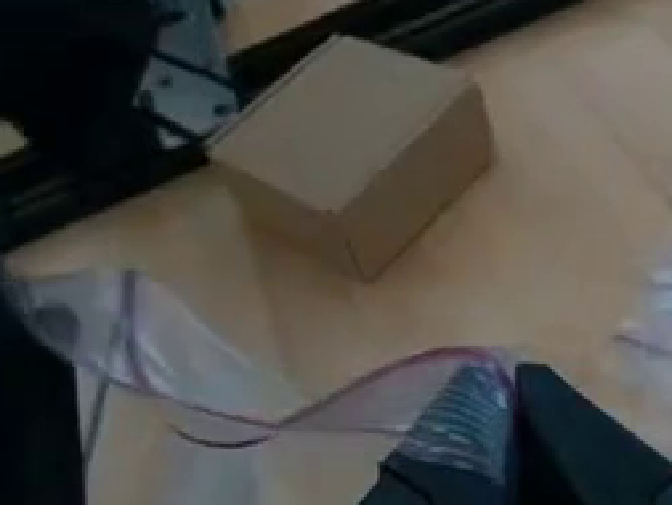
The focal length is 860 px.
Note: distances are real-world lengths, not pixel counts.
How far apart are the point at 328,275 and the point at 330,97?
0.303 ft

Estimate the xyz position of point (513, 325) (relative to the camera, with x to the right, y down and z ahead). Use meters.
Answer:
(0.080, 0.032, 0.379)

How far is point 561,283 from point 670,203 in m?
0.067

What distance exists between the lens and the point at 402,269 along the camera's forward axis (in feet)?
1.394

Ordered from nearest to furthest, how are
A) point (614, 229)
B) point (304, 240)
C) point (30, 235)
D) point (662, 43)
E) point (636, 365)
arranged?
point (636, 365) → point (614, 229) → point (304, 240) → point (662, 43) → point (30, 235)

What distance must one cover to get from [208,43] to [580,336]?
0.340 metres

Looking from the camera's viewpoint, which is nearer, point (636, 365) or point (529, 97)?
point (636, 365)

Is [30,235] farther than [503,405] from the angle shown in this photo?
Yes

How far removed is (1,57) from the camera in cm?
9.9

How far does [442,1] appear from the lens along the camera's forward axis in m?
0.559

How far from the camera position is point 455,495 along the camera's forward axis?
0.069 m

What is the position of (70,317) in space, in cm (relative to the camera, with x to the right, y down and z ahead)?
(-4.6, 1.1, 15.4)

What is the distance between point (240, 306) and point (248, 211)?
0.057 m

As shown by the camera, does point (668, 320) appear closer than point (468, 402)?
No

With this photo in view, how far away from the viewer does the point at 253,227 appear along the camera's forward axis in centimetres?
48.3

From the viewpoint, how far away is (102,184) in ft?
1.752

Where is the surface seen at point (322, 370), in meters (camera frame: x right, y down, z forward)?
(-0.005, 0.054, 0.399)

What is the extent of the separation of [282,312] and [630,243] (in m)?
0.171

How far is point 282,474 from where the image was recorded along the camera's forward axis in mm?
370

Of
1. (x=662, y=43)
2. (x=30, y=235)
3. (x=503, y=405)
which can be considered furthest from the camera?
(x=30, y=235)

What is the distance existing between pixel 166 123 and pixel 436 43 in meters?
0.172

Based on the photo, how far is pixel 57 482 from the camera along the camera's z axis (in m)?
0.143

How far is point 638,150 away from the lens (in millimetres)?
425
